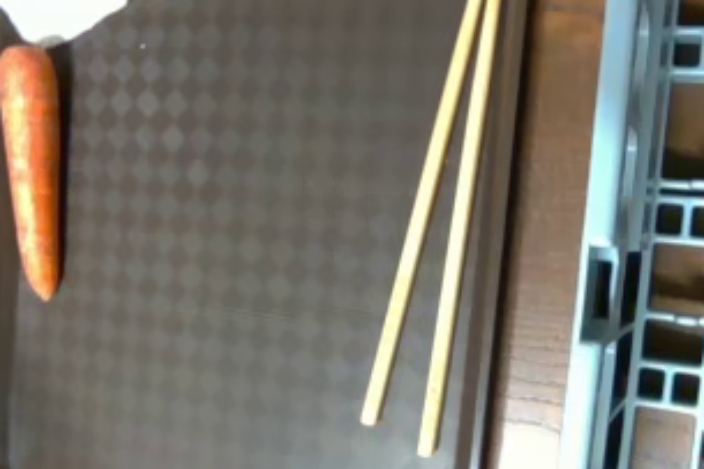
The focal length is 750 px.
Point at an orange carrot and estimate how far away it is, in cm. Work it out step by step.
Position in the image: (24, 63)
Edge pixels: (24, 48), (45, 299)
Span in pixels = √((45 − 24)² + (299 − 48)²) = 252 px
Physical span ≈ 13.5 cm
Distance = focal length × physical span / span in pixels = 750 × 13.5 / 252 = 40.2 cm
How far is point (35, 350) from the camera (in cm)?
42.9
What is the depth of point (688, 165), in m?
0.31
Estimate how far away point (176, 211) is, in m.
0.39
